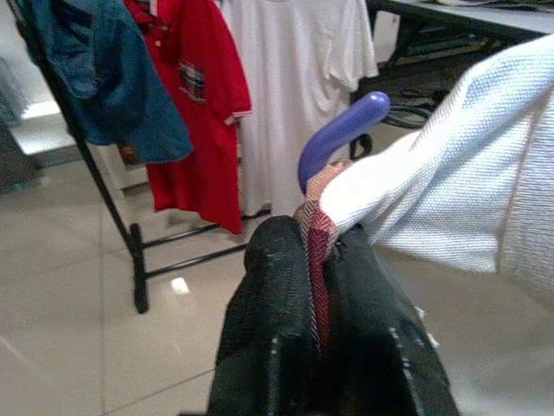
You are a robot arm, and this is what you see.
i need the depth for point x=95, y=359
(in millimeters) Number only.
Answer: 905
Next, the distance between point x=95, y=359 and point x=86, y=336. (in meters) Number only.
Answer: 0.079
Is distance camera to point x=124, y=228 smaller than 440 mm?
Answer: No.
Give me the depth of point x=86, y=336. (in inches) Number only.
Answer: 37.5
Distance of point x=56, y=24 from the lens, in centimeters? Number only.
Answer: 68.4
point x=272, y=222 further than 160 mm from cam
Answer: No.
